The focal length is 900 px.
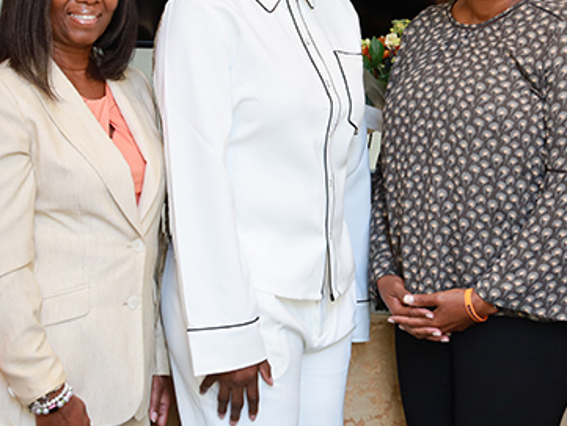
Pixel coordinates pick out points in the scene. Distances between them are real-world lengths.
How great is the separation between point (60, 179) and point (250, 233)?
0.34 m

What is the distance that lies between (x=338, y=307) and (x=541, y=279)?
41 centimetres

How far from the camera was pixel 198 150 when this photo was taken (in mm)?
1552

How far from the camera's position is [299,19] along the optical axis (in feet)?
5.70

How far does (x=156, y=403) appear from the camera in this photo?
185cm

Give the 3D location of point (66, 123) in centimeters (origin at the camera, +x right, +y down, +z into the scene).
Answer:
(-37, -16, 159)

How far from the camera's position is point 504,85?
1.66 metres

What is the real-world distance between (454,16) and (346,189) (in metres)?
0.44

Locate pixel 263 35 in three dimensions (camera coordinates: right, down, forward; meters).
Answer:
(-0.04, -0.33, 1.64)

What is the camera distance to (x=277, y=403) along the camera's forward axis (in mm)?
1666

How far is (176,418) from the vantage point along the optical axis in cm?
206

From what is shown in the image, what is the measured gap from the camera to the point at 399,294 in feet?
5.84

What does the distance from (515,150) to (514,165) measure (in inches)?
1.2

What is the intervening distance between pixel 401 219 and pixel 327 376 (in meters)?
0.34

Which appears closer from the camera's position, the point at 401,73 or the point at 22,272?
the point at 22,272

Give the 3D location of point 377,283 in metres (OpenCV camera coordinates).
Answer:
(0.20, 0.15, 1.86)

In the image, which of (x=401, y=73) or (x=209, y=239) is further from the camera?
(x=401, y=73)

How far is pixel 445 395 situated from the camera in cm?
179

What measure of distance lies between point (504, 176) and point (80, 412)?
854mm

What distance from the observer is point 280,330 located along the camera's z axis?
1668 millimetres
